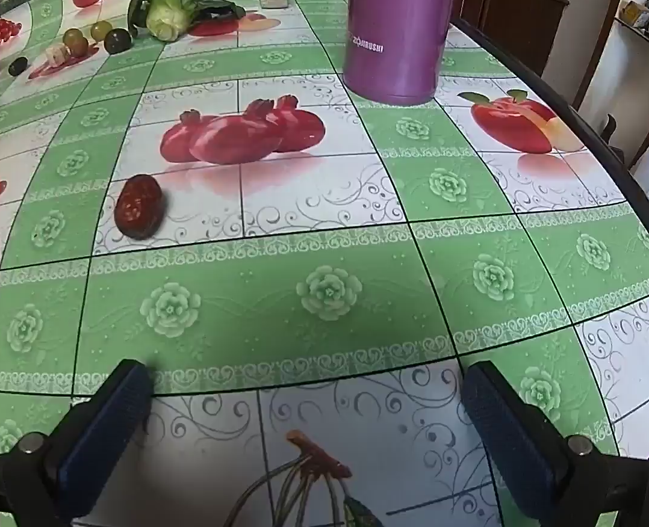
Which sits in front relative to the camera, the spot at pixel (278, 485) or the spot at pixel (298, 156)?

the spot at pixel (278, 485)

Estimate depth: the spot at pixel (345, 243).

0.145 m

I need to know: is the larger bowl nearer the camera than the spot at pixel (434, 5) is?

I don't see any larger bowl in this image.

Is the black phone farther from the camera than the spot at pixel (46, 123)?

I don't see any black phone in this image.

